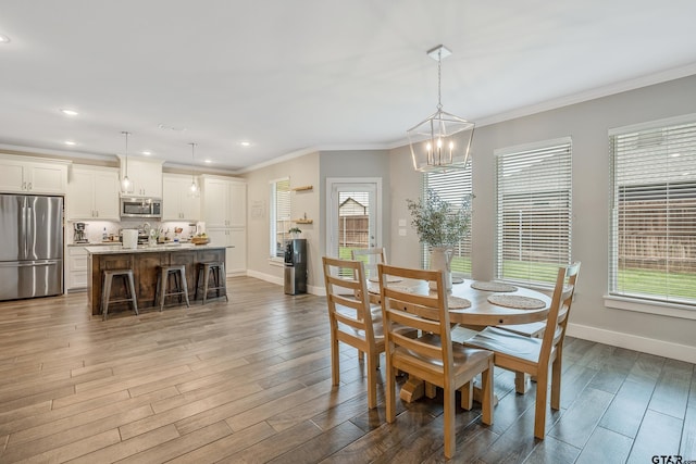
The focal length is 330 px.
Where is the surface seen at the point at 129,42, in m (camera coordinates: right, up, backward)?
(-1.71, 1.49, -2.58)

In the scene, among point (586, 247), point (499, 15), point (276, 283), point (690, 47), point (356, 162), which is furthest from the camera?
point (276, 283)

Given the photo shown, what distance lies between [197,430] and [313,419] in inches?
28.0

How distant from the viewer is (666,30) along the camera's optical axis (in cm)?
244

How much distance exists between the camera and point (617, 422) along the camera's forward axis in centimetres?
210

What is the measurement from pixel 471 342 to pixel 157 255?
15.2 feet

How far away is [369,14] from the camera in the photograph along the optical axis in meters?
2.24

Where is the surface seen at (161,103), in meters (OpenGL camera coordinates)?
(-2.19, 1.51, -3.86)

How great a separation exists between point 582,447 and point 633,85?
11.0 ft

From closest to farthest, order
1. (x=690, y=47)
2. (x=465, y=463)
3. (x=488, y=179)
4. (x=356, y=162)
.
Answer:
(x=465, y=463) → (x=690, y=47) → (x=488, y=179) → (x=356, y=162)

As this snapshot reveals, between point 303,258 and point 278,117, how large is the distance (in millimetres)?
2627

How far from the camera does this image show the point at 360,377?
2.73m

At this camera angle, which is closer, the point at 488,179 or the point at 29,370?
the point at 29,370

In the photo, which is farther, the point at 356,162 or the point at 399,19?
the point at 356,162

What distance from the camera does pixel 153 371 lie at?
2.84 meters

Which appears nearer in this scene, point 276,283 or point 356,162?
point 356,162

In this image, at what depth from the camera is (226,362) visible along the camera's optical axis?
3.02 meters

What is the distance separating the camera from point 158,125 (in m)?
4.68

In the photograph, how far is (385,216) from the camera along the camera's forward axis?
5.72 metres

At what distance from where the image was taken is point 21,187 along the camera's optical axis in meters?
5.55

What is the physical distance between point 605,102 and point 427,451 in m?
3.78

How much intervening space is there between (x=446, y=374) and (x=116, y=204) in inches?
284

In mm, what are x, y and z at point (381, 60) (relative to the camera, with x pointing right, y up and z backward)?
(290, 1504, -2875)
